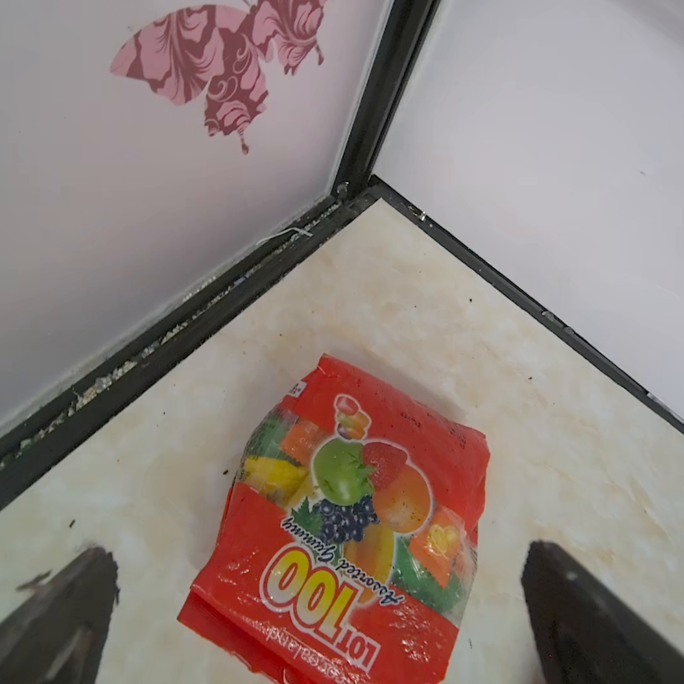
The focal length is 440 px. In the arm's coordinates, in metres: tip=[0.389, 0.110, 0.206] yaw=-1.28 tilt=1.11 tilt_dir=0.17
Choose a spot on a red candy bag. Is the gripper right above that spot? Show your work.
Red candy bag: pixel (351, 536)
Going straight down, the gripper lands at: (237, 628)
Gap right in the image ≈ 0.059 m
Gap up in the image ≈ 0.041 m
Image right, in the arm's axes = (cos(yaw), sin(yaw)) = (cos(-1.28), sin(-1.28)) = (0.287, -0.958)
Image up, in the arm's axes = (-sin(yaw), cos(yaw)) = (0.958, 0.287)
Move = gap right * image right + gap up * image up = 0.059 * (0.287, -0.958) + 0.041 * (0.958, 0.287) = (0.056, -0.045) m
New position = tip + move = (0.389, 0.110) + (0.056, -0.045) = (0.445, 0.065) m
Length of the move = sqrt(0.056^2 + (-0.045)^2) = 0.072 m
Lined up (within 0.02 m)? 0.072 >= 0.02, so no
